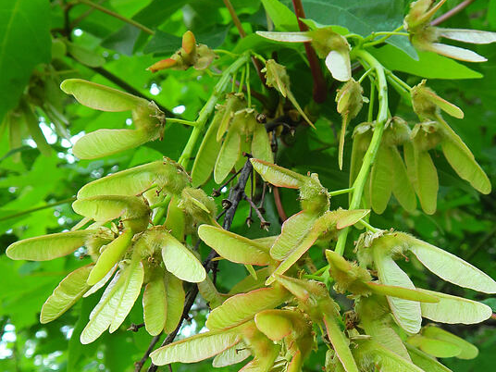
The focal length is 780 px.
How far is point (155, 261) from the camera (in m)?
0.241
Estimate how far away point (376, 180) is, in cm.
28.2
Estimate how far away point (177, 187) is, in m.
0.251
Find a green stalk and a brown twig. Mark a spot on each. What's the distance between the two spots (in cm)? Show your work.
Green stalk: pixel (374, 142), depth ~ 26.7 cm
Brown twig: pixel (188, 305), depth ~ 24.8 cm
Difference across the image ~ 8.2 cm
Depth difference = 26.7 - 24.8 = 1.9 cm
Straight-line distance = sqrt(difference across the image**2 + depth difference**2) = sqrt(8.2**2 + 1.9**2) = 8.4 cm
